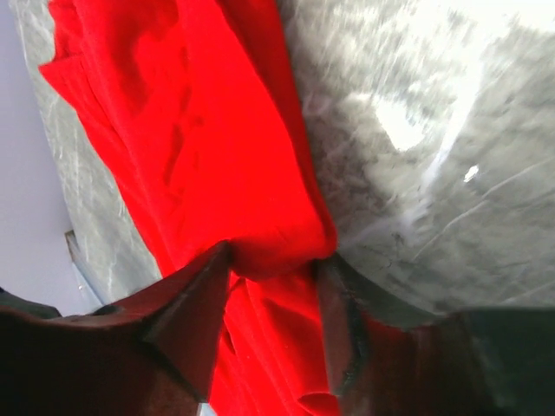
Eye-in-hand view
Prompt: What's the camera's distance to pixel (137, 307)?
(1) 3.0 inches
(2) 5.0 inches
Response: (1) 3.0 inches

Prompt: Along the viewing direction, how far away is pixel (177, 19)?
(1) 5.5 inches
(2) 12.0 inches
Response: (1) 5.5 inches

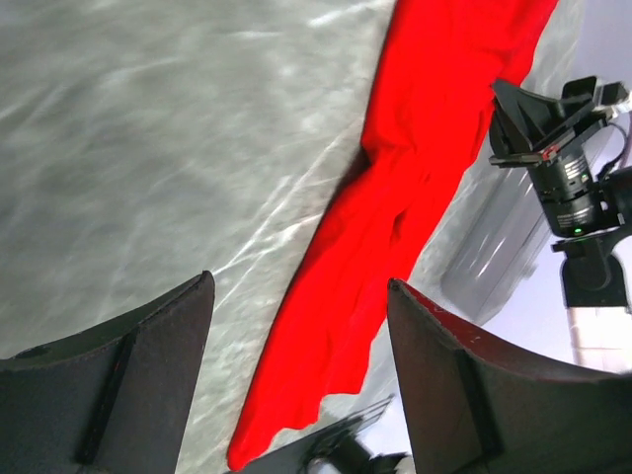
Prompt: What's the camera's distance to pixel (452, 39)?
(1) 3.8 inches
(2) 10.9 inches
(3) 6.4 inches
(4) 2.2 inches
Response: (2) 10.9 inches

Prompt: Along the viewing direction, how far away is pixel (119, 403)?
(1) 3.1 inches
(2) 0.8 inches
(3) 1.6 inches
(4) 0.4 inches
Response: (1) 3.1 inches

